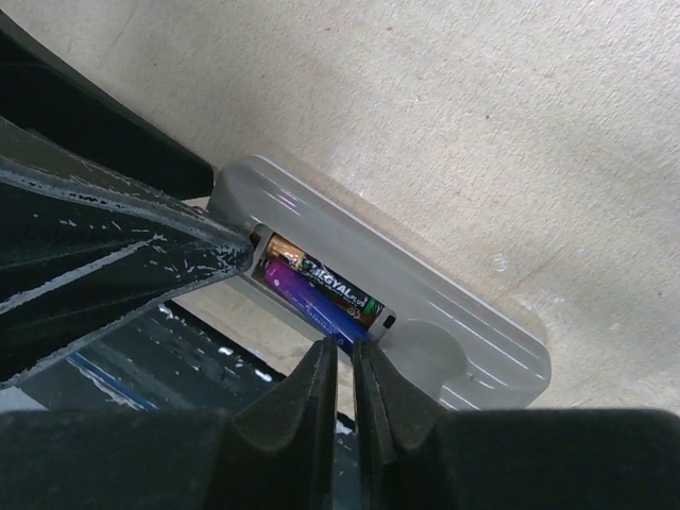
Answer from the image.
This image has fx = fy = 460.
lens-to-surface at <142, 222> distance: 11.7 centimeters.
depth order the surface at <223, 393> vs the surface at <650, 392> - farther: The surface at <223, 393>.
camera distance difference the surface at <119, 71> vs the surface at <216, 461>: 14.3 centimeters.
